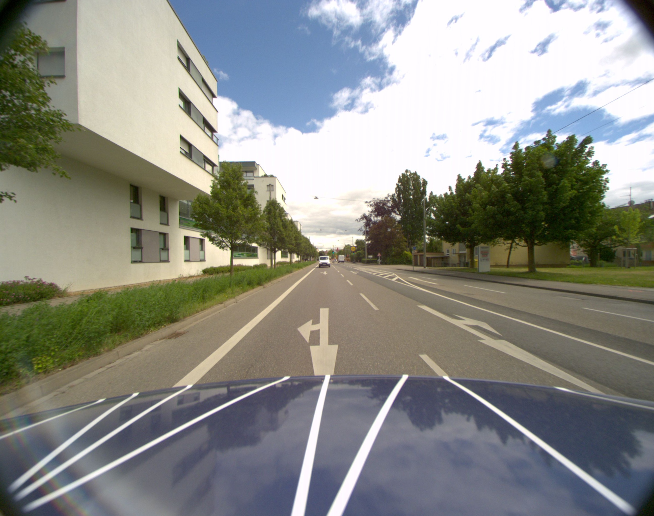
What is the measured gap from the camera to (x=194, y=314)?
6592 mm

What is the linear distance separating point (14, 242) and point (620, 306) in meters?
22.9

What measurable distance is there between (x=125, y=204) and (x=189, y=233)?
21.7 ft

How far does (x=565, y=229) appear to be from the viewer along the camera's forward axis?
16.1 m

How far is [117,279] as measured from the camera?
1358cm

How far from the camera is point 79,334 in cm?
341

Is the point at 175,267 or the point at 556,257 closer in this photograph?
the point at 175,267

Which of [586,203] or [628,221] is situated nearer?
[586,203]

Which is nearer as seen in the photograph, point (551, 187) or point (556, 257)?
point (551, 187)

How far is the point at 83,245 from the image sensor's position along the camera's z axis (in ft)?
38.4

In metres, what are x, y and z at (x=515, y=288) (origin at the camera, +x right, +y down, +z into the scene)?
(10.44, 1.55, 12.81)

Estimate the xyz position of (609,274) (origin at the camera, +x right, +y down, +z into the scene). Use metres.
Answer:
(19.98, 1.00, 16.30)

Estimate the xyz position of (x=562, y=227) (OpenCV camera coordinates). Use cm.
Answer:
(1540, -220, 1509)

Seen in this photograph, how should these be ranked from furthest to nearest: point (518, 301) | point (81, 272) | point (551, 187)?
point (551, 187) > point (81, 272) > point (518, 301)

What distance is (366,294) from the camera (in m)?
10.4

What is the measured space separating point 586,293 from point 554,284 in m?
3.50

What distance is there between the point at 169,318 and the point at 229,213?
7449mm

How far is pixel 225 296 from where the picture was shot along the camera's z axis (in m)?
9.54

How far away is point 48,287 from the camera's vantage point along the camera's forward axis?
917cm

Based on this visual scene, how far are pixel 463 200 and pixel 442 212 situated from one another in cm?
227

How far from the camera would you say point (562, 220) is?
1534 cm

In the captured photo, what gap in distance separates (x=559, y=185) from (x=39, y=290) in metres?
27.4

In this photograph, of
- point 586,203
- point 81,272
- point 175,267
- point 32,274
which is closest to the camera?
point 32,274
